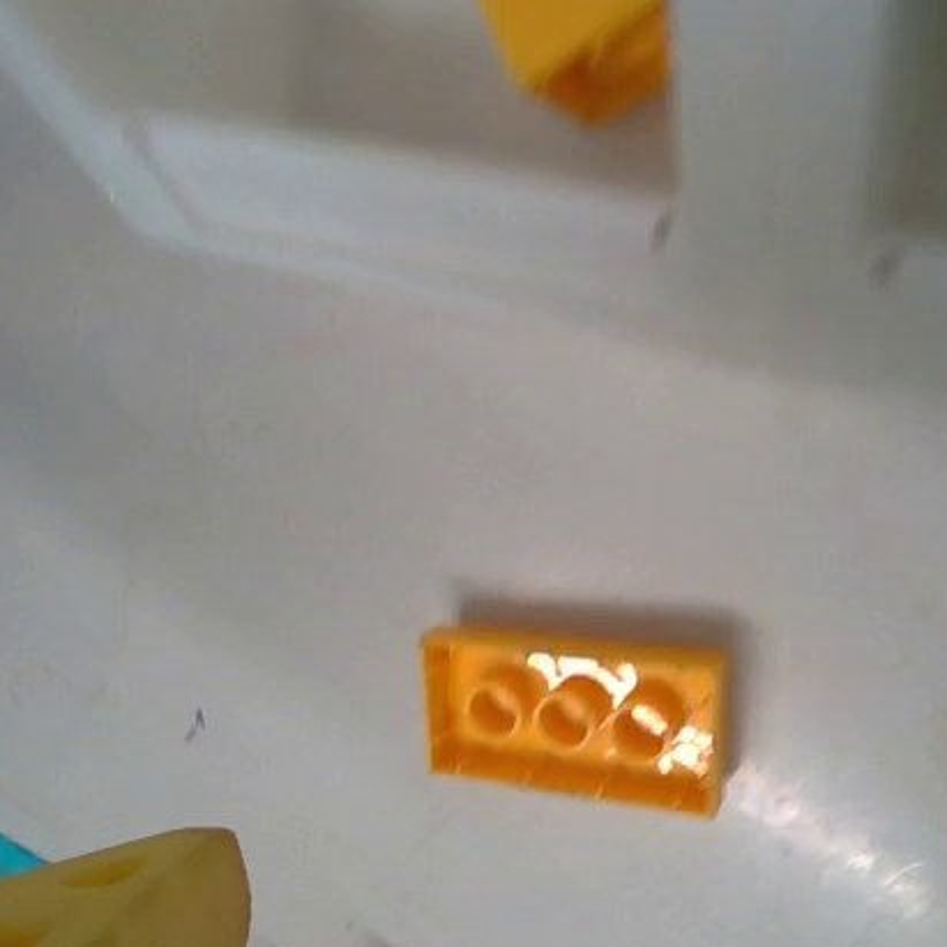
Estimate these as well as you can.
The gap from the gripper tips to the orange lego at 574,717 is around 92 mm.
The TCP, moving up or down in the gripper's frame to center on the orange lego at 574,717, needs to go 41 mm down.
